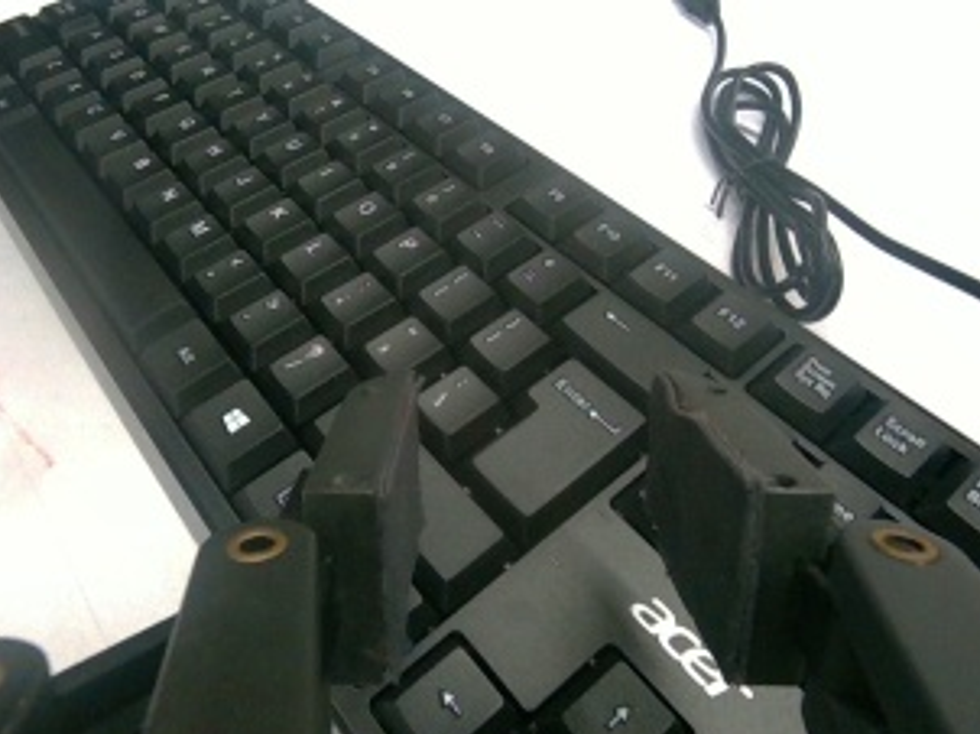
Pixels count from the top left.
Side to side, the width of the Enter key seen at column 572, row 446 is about 2 centimetres.
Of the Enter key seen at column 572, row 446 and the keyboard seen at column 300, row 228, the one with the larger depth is the keyboard.
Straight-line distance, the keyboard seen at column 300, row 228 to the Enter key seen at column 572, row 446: 9 centimetres.
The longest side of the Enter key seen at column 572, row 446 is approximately 4 centimetres.
